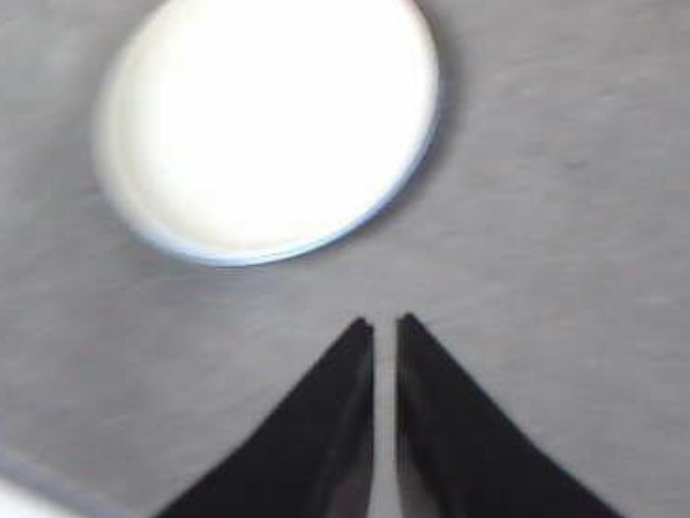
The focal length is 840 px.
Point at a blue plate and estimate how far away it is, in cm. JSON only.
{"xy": [216, 254], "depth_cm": 47.0}
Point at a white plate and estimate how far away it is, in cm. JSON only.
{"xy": [269, 104], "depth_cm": 52.7}
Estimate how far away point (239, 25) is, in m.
0.561
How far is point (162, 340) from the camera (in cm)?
47.5
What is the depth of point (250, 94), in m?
0.533
